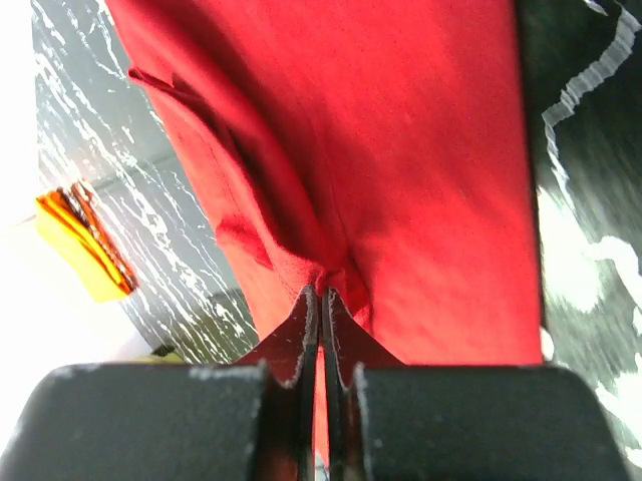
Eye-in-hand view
Comparing how far the point at (186, 135) and the point at (498, 90) are from the camera, the nearer is the point at (498, 90).
The photo places the point at (232, 186) at a depth of 0.249 m.
Looking through the camera, the point at (301, 168) is about 0.200 m away.
Comparing how far the point at (167, 264) and the point at (9, 358) are from the camera, the nearer is the point at (167, 264).
